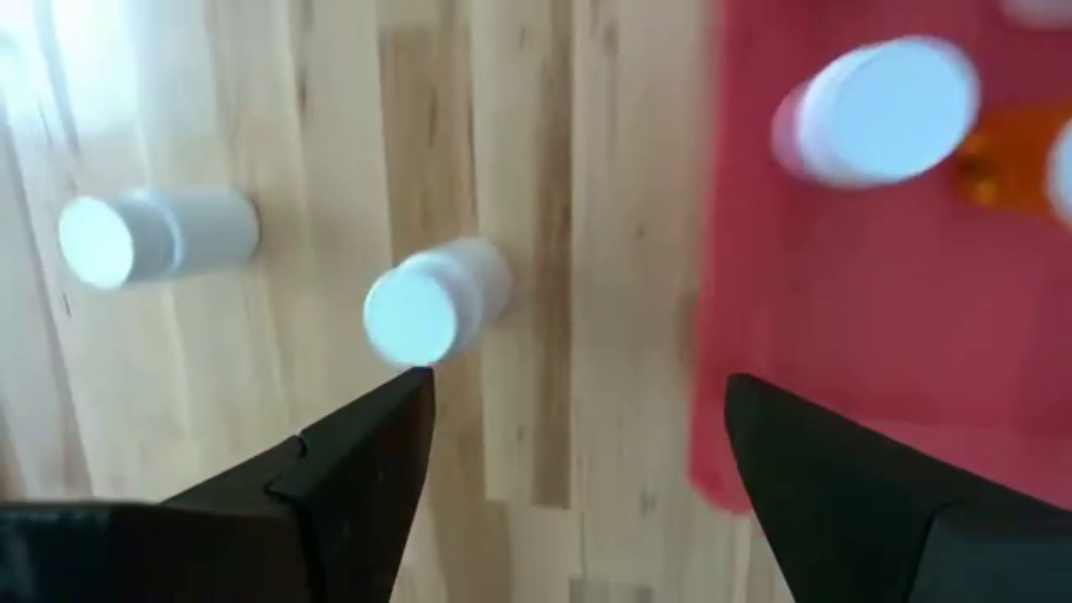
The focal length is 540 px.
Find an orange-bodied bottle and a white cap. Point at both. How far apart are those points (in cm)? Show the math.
Orange-bodied bottle: at (1014, 153), depth ≈ 16.6 cm
White cap: at (888, 109), depth ≈ 14.3 cm
Gap across the image ≈ 5.4 cm
Depth gap = 16.6 − 14.3 = 2.3 cm
Total distance = √(gap across the image² + depth gap²) = √(5.4² + 2.3²) = 5.9 cm
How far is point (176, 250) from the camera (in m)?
0.227
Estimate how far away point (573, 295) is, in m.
0.248
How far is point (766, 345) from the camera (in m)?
0.234
